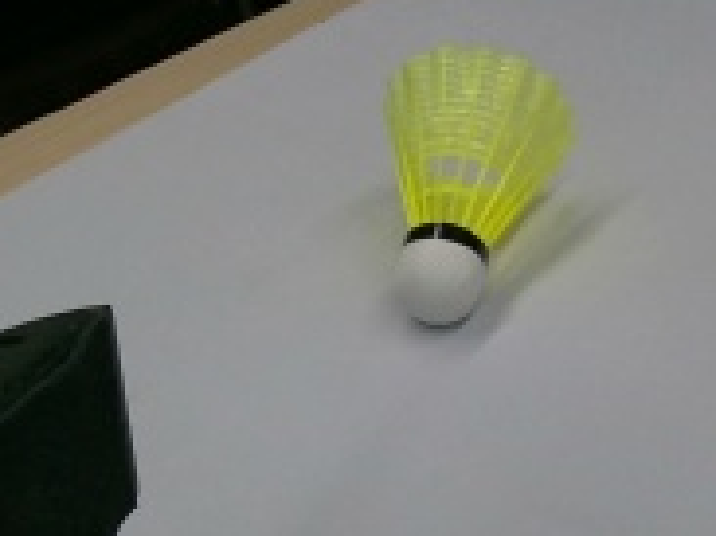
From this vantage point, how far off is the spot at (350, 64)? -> around 42.0 centimeters
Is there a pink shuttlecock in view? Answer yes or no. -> no
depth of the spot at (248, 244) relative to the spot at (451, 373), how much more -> around 6.9 centimeters
